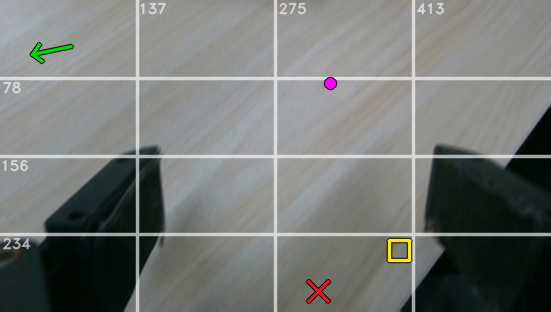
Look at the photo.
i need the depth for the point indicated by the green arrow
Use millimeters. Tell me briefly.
Roughly 134 mm.
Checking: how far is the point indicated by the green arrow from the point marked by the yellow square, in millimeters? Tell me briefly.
Roughly 150 mm.
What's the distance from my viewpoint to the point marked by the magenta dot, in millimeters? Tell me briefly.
I'd say 136 mm.
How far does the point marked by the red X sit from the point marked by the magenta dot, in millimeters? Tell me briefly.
73 mm or so.
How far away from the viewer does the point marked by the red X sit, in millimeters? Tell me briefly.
It's about 108 mm away.
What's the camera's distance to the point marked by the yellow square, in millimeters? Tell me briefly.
Its depth is about 114 mm.
